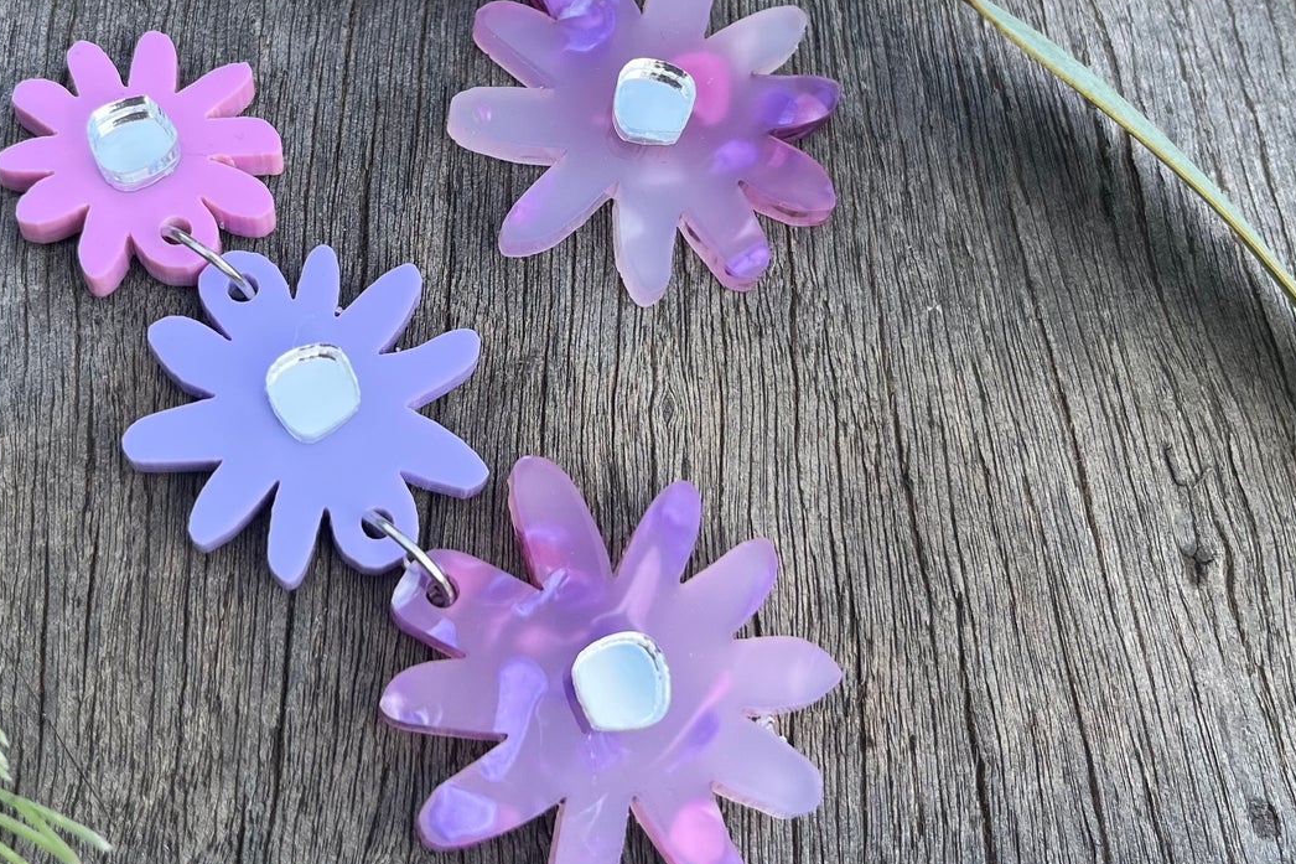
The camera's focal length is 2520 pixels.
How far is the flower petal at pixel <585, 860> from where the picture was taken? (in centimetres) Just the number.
16.4

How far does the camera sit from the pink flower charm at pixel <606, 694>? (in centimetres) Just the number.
16.6

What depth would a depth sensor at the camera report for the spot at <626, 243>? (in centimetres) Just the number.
18.5

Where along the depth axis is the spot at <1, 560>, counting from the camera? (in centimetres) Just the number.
17.1

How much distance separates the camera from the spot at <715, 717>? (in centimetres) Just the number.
16.8

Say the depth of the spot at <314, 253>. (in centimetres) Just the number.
18.1

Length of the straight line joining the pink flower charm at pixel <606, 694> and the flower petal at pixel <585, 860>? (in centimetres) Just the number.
1.1

